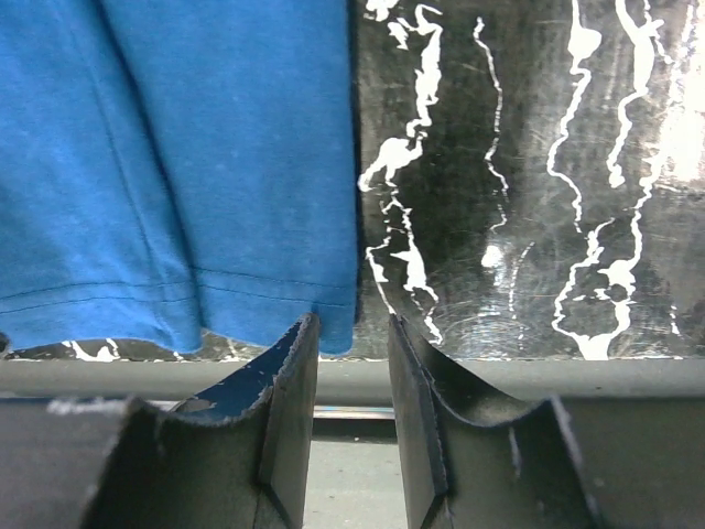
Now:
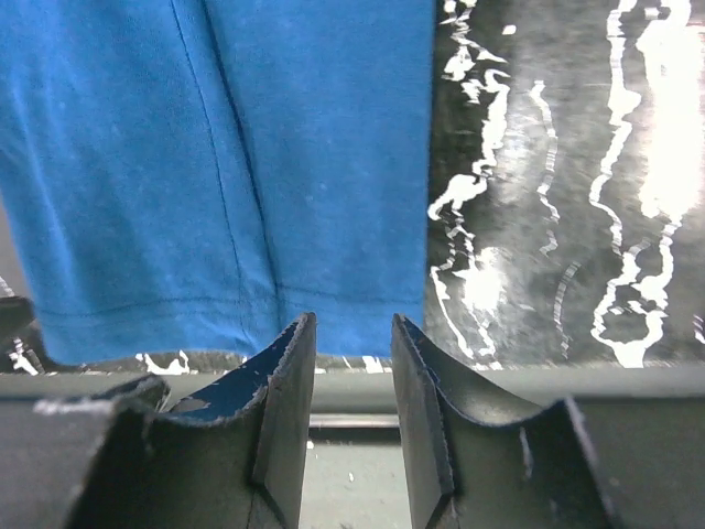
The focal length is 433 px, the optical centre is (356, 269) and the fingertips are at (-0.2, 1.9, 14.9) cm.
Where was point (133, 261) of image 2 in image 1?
[33, 241]
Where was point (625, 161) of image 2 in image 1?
[584, 119]
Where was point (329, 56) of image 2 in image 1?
out of view
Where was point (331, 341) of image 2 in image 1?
[257, 327]
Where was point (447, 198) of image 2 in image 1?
[378, 166]
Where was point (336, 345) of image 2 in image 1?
[262, 332]
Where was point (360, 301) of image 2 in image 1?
[287, 284]
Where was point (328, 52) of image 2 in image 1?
out of view
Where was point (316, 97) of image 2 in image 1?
[217, 44]
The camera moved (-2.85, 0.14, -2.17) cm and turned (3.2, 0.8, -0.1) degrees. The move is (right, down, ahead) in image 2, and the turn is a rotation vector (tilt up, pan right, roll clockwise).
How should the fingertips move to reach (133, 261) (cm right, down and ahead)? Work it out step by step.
Same point in image 1: (33, 241)
Lens distortion: small
Without the rotation = (33, 241) rotated by (-3.2, -0.8, 0.1) degrees = (24, 264)
Shift in x = 24 − 133 = -109 px
Pixels from centre = 24 − 356 = -332 px
Depth = (focal length × move right − pixels from centre × move ahead) / shift = (433 × (-2.85) − (-332) × (-2.17)) / (-109) = (-1234.05 − 720.44) / (-109) = -1954.49 / (-109) = 17.9 cm
Right of the camera = (x − centre x) × depth / focal length = (133 − 356) × 17.9 / 433 = -9.2 cm
Down from the camera = (y − centre y) × depth / focal length = (261 − 269) × 17.9 / 433 = -0.3 cm
From the fingertips = (right, down, depth) − fingertips = (-9.2, -0.3, 17.9) − (-0.2, 1.9, 14.9) = (-9.0, -2.2, 3.0) cm
Between the fingers? no
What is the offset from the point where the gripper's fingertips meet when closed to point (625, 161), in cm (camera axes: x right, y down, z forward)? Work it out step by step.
Same point in image 1: (584, 119)
Lens distortion: small
Without the rotation = (584, 119) rotated by (-3.2, -0.8, 0.1) degrees = (573, 147)
Shift in x = 573 − 625 = -52 px
Pixels from centre = 573 − 356 = 217 px
Depth = (focal length × move right − pixels from centre × move ahead) / shift = (433 × (-2.85) − 217 × (-2.17)) / (-52) = (-1234.05 − (-470.89)) / (-52) = -763.16 / (-52) = 14.7 cm
Right of the camera = (x − centre x) × depth / focal length = (625 − 356) × 14.7 / 433 = 9.1 cm
Down from the camera = (y − centre y) × depth / focal length = (161 − 269) × 14.7 / 433 = -3.7 cm
From the fingertips = (right, down, depth) − fingertips = (9.1, -3.7, 14.7) − (-0.2, 1.9, 14.9) = (9.3, -5.6, -0.2) cm
Between the fingers? no
